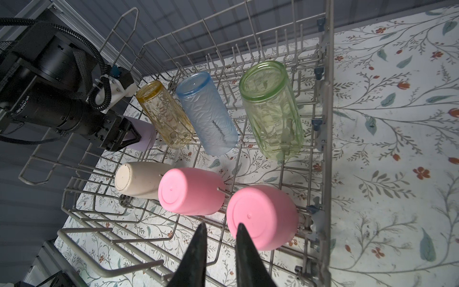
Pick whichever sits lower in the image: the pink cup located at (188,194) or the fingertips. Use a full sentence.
The fingertips are lower in the image.
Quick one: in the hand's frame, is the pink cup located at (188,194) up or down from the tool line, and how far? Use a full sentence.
The up/down move of the end effector in its own frame that lines it up with the pink cup located at (188,194) is 77 millimetres down.
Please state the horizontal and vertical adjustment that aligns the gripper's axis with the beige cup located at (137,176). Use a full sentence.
The alignment correction needed for the beige cup located at (137,176) in the gripper's frame is 157 millimetres left and 99 millimetres down.
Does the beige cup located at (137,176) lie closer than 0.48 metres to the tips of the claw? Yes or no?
yes
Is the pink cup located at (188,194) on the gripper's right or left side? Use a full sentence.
Measured against the claw, the pink cup located at (188,194) lies left.
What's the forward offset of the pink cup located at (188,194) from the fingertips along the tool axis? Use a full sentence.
Measured along the approach axis, the fingertips are short of the pink cup located at (188,194) by 108 millimetres.
